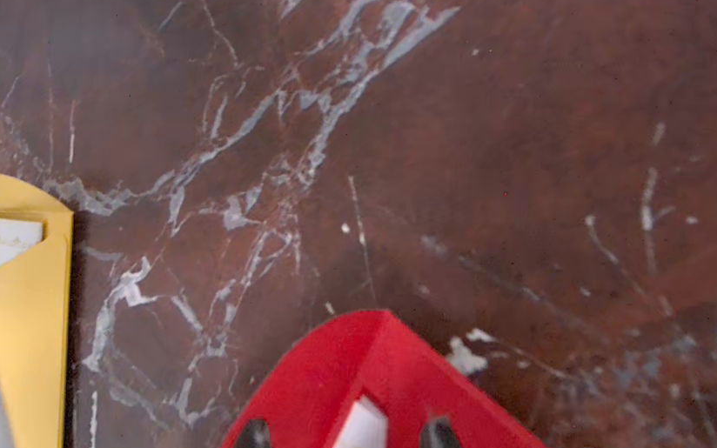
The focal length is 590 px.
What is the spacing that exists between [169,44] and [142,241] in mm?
58

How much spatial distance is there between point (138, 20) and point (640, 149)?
0.15 metres

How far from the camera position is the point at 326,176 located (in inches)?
5.83

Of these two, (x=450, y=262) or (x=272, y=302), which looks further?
(x=272, y=302)

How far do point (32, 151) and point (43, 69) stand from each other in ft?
0.10

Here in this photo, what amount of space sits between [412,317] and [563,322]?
3.2cm

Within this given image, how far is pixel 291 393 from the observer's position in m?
0.15

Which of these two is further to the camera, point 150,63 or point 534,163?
point 150,63

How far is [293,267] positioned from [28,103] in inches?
5.31

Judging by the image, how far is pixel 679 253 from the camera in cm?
11.2

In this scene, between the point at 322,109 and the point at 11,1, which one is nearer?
the point at 322,109

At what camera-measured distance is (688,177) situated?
110mm

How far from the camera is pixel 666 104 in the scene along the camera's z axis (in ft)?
0.36

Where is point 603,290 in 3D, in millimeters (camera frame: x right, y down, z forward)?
(47, 11, 118)

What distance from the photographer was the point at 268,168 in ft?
0.52

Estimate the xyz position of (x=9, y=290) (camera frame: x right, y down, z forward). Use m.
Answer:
(-0.125, 0.020, 0.213)

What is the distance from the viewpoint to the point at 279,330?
0.16 meters

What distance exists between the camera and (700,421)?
112 millimetres

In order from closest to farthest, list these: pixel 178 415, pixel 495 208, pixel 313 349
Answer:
pixel 495 208
pixel 313 349
pixel 178 415

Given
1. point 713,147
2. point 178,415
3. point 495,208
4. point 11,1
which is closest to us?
point 713,147

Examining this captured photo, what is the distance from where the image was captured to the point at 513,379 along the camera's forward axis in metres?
0.13

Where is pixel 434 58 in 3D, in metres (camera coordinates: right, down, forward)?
(0.017, -0.036, 0.132)
